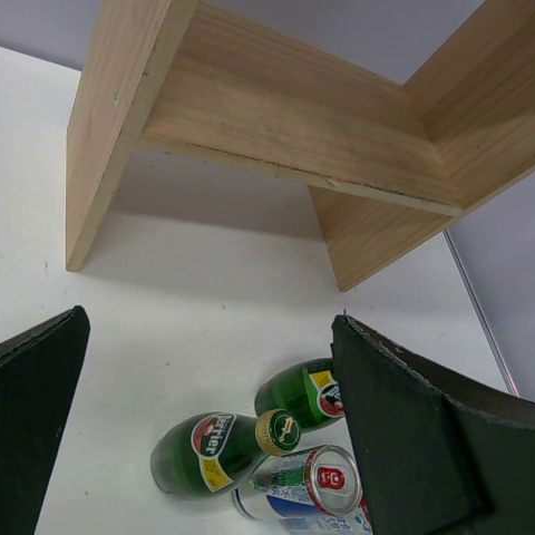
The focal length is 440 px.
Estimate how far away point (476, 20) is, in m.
0.487
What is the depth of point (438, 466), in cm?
7.5
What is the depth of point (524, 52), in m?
0.434
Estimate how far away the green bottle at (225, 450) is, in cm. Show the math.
Actual size ≈ 5.6 cm
Endpoints: (216, 413), (234, 487)
Size in pixels = sqrt((234 - 216)^2 + (487 - 413)^2) = 76 px
Depth = focal length * actual size / size in pixels = 440 * 5.6 / 76 = 32.4 cm
